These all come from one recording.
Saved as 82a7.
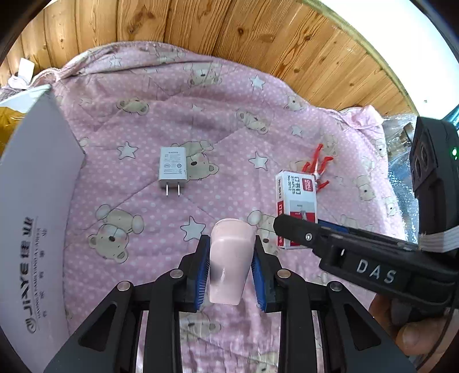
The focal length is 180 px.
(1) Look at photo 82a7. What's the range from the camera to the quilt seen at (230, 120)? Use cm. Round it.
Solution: Approx. 24 centimetres
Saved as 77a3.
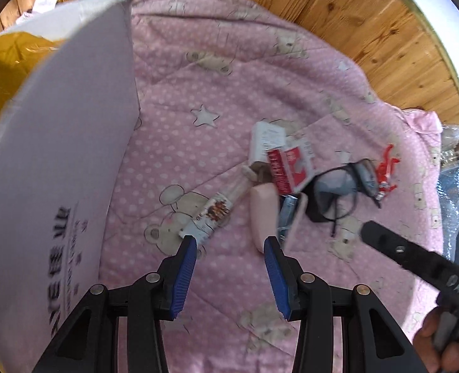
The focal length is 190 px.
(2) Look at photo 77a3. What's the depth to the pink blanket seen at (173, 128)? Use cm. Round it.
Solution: Approx. 17 centimetres
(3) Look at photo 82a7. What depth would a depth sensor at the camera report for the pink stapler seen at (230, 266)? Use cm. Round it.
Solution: Approx. 9 centimetres
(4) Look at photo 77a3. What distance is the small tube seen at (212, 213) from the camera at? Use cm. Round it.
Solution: Approx. 15 centimetres
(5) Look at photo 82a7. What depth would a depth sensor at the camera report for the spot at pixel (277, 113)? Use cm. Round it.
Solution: Approx. 29 centimetres
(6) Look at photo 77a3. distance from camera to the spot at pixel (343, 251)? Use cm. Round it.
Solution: Approx. 19 centimetres
